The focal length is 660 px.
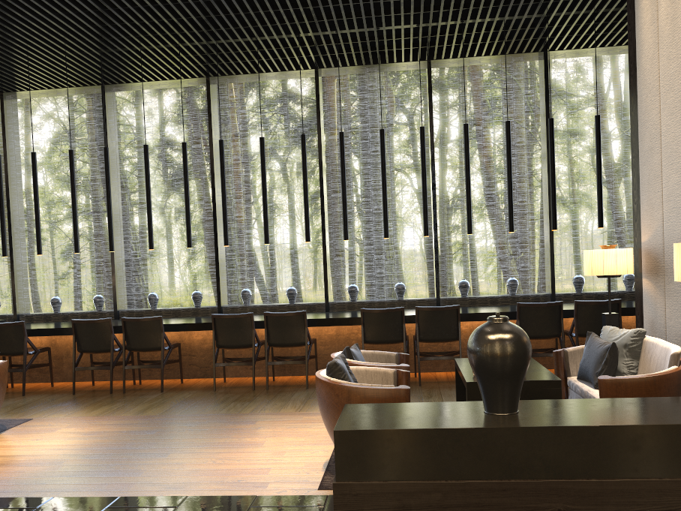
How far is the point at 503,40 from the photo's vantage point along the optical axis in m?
8.27

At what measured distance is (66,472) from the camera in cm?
429

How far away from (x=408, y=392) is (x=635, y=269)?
2.72 meters

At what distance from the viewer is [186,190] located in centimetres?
800

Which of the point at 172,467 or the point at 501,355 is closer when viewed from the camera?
the point at 501,355

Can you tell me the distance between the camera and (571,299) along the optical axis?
8.75 meters

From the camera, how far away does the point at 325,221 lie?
29.6 feet

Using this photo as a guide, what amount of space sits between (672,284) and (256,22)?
516 cm

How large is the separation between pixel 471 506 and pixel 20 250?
8452 millimetres

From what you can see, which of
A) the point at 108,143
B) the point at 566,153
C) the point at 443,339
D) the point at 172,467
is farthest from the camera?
the point at 108,143

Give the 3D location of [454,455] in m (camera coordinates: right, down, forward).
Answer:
(0.51, 0.90, 2.96)

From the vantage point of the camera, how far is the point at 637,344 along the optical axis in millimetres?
4642

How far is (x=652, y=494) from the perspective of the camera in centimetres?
286

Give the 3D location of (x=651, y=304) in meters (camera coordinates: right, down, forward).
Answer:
(2.45, 0.39, 5.22)

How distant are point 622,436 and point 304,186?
5.47 metres

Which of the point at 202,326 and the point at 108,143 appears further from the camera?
the point at 108,143

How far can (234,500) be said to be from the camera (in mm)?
3608

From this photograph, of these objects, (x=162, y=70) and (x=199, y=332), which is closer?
(x=199, y=332)

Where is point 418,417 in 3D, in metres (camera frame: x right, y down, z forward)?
(0.38, 0.79, 3.20)

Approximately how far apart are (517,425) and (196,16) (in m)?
5.79

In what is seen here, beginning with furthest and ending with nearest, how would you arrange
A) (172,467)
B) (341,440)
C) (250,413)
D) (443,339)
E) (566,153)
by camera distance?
1. (566,153)
2. (443,339)
3. (250,413)
4. (172,467)
5. (341,440)

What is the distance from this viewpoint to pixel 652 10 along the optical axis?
5.09 m

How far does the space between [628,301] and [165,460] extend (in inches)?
235
